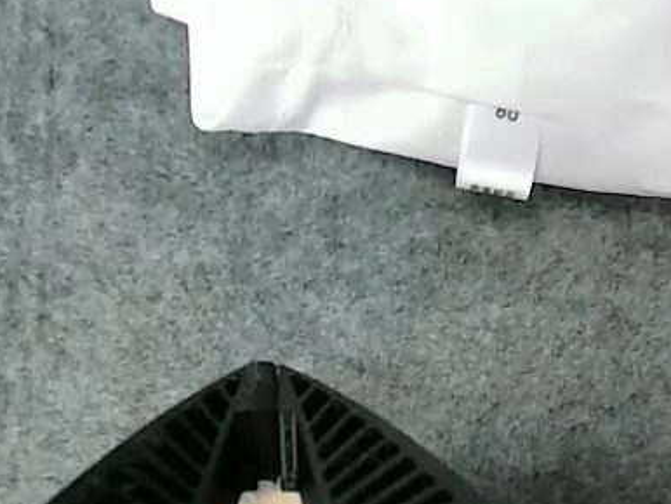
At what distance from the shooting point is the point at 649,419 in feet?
0.62

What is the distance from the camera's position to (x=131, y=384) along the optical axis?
182 mm

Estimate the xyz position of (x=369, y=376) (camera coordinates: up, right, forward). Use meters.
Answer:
(-0.029, 0.008, 0.184)

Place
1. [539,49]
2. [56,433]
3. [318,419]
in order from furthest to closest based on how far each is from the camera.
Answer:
[56,433] → [539,49] → [318,419]

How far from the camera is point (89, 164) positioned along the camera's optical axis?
0.17 meters

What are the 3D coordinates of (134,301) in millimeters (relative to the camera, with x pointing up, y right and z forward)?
(-11, -45, 177)

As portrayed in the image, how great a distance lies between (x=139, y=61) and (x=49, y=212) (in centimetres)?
3.9

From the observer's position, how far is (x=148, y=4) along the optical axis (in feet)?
0.52

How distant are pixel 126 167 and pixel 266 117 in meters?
0.03

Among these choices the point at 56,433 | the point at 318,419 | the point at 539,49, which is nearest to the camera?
the point at 318,419

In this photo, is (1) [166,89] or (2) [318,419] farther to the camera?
(1) [166,89]

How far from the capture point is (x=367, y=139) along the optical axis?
0.16 m

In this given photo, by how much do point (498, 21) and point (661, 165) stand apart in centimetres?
4.6

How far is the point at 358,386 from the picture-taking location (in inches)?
7.25

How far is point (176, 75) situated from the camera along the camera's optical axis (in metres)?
0.16

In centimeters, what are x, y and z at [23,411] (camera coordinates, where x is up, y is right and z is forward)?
(-3.8, -7.4, 18.5)

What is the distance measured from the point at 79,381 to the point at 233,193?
5.9cm

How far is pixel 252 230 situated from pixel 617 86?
0.08m

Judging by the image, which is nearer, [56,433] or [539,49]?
[539,49]

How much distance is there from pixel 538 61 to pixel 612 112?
0.060 feet

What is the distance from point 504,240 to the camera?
0.17m

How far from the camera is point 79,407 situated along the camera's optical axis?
7.26 inches
